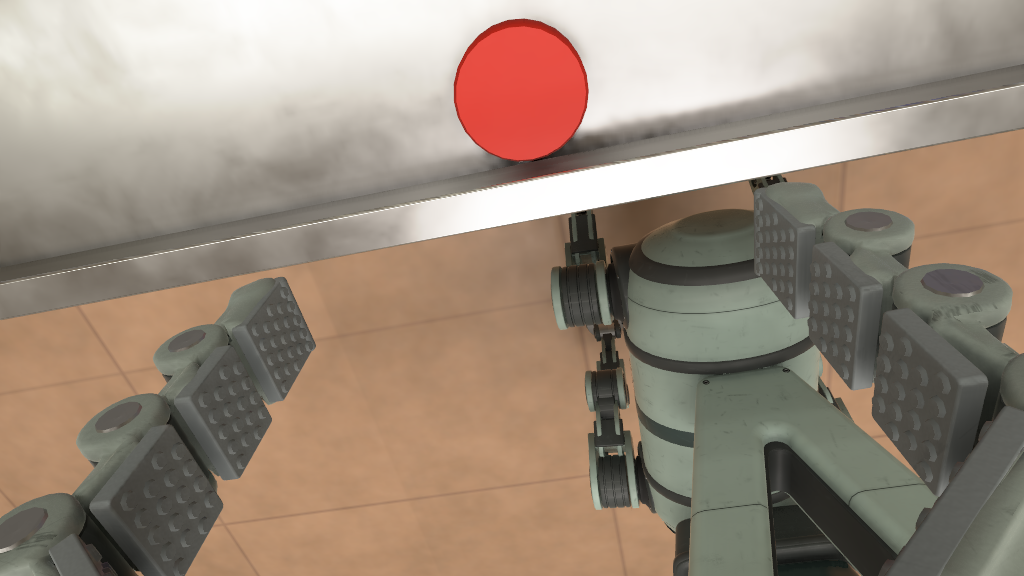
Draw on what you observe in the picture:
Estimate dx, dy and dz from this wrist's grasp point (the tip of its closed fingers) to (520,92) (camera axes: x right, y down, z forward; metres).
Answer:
(0.003, -0.096, 0.151)

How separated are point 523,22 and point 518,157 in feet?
0.218

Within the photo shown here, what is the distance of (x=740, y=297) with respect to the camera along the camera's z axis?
0.699 meters

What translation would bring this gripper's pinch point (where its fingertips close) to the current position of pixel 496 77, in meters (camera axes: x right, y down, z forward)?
(-0.009, -0.102, 0.148)

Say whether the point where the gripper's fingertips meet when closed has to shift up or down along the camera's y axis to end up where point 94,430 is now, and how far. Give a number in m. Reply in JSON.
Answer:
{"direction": "down", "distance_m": 0.029}

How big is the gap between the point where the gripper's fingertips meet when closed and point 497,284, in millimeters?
1244

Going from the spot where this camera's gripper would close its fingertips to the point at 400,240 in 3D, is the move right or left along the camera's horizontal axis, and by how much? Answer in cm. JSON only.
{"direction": "left", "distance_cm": 6.5}

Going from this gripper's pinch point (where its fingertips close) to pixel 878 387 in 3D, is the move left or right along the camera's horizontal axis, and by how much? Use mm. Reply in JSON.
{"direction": "right", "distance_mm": 58}

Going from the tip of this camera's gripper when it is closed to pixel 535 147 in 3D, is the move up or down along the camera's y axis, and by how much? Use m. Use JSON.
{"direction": "up", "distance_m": 0.071}

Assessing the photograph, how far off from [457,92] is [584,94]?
0.213 feet

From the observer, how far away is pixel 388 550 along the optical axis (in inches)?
74.20

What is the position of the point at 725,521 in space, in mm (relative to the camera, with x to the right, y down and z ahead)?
(206, 225, 567)

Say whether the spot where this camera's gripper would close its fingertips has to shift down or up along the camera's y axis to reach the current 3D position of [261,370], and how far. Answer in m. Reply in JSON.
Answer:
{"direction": "down", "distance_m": 0.023}

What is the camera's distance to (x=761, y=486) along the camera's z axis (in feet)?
1.956

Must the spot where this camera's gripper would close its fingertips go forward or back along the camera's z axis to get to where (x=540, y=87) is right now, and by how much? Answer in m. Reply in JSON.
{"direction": "forward", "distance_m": 0.150}

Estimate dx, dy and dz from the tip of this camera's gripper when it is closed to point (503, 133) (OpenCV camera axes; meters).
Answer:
(-0.006, -0.078, 0.162)

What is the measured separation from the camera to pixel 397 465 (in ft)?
5.562

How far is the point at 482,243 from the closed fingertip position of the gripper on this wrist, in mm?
1197

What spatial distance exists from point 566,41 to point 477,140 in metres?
0.067

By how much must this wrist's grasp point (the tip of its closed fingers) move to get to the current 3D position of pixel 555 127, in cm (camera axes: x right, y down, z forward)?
(2.1, -8.0, 16.0)
